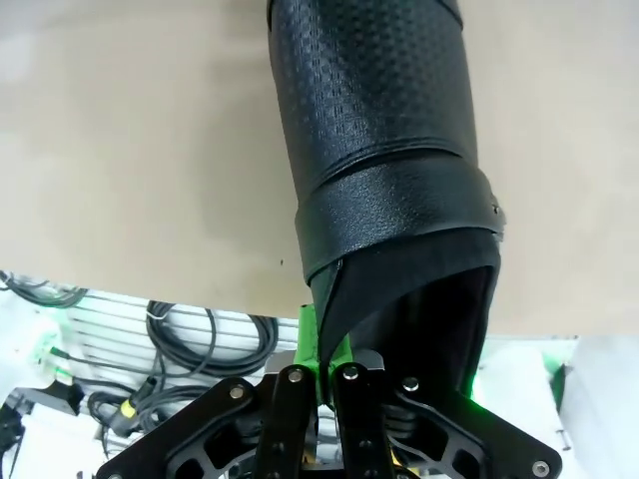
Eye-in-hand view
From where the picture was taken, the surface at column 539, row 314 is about 263 mm away.
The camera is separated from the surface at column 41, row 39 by 150 mm.
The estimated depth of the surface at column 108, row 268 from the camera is 243 mm.
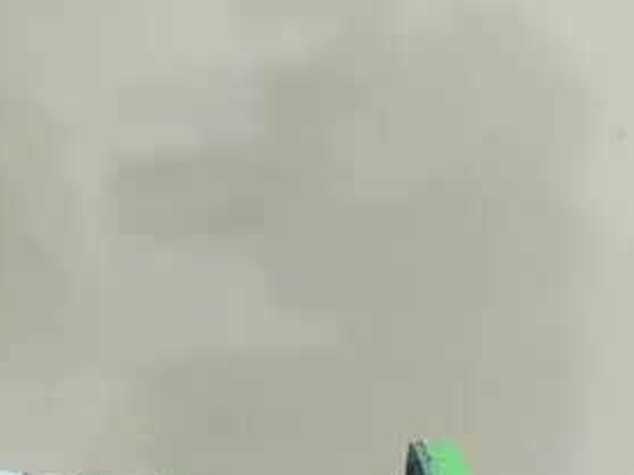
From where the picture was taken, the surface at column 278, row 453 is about 387 mm away.
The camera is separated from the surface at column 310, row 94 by 337 mm.
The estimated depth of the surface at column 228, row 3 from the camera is 326 mm.
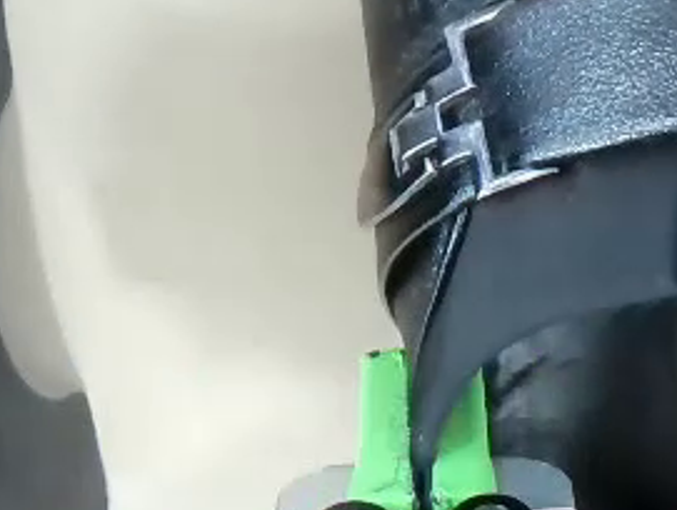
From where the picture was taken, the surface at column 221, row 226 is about 202 mm away.
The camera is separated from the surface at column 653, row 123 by 93 mm.
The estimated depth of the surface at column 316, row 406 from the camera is 221 mm.
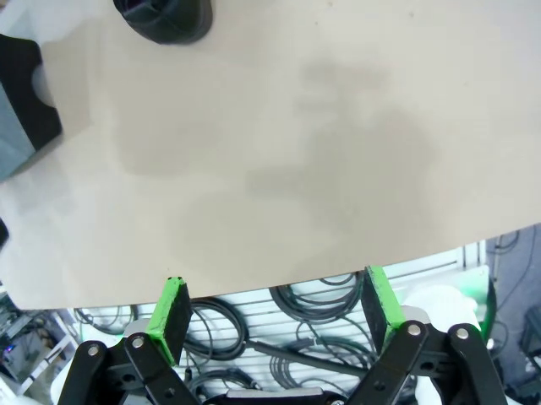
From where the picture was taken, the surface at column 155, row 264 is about 404 mm away.
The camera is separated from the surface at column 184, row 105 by 315 mm.
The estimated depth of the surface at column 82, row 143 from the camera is 357 mm.
